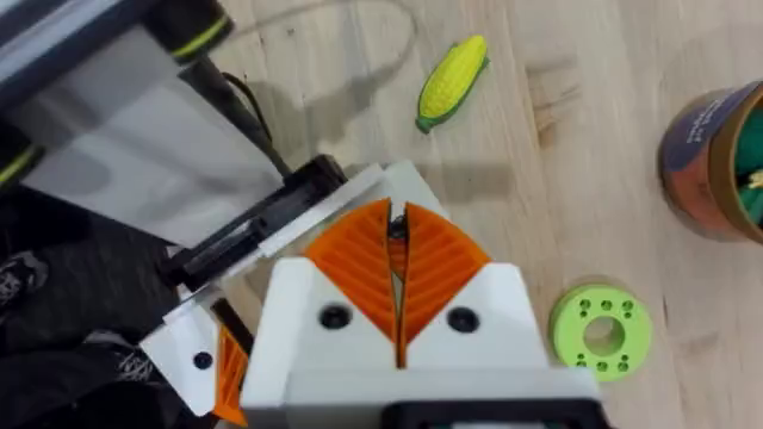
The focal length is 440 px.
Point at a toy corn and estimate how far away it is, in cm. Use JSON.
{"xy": [453, 76], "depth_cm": 36.2}
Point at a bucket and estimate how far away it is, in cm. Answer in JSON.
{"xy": [721, 143], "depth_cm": 31.4}
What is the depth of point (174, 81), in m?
0.141
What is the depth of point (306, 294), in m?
0.148
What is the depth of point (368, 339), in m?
0.132
